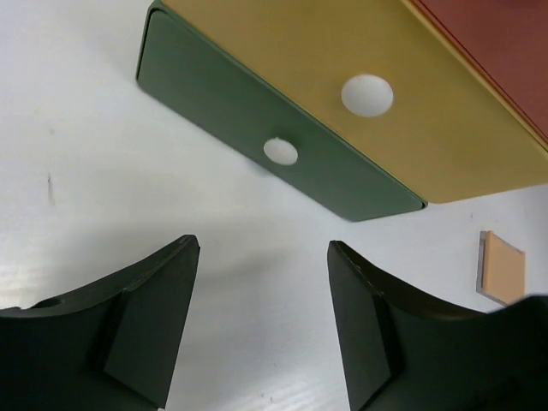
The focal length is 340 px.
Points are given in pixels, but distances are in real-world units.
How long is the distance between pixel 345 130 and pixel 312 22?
5.9 centimetres

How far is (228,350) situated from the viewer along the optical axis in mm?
208

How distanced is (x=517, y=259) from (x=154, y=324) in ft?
1.34

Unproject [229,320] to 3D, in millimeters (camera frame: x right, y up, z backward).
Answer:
(-28, -71, -212)

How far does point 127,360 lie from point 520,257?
42.5 centimetres

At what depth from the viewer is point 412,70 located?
0.409 ft

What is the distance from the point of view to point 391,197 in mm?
210

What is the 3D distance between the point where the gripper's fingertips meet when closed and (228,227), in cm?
7.8

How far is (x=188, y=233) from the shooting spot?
0.21 m

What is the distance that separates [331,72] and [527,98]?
7.2cm

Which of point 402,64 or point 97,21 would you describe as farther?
point 97,21

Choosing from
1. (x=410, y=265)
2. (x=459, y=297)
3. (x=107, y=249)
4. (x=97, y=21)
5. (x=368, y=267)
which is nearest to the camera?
(x=368, y=267)

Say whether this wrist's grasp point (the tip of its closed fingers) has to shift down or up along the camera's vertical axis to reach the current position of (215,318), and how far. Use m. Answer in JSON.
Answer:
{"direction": "down", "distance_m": 0.052}

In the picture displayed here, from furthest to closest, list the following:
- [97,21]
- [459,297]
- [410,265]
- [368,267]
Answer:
1. [459,297]
2. [410,265]
3. [97,21]
4. [368,267]

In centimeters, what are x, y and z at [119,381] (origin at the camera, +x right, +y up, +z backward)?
(-3.7, -4.1, -7.9)

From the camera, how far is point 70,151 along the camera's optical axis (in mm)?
187

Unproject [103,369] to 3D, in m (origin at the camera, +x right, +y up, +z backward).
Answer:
(-0.037, -0.035, -0.072)

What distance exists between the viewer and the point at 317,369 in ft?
0.77

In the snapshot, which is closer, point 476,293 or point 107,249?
point 107,249

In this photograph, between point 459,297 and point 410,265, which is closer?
point 410,265

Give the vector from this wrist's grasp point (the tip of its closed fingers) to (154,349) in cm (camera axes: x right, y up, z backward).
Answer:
(-3.1, -2.7, 4.7)

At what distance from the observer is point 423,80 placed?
126 mm

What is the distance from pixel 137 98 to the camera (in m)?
0.21

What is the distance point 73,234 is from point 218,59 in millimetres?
120

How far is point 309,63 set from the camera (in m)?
0.14

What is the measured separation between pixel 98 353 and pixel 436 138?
15.0 centimetres

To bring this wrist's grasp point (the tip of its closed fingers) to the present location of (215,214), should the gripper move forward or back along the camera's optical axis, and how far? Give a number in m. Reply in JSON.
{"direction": "forward", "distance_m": 0.071}
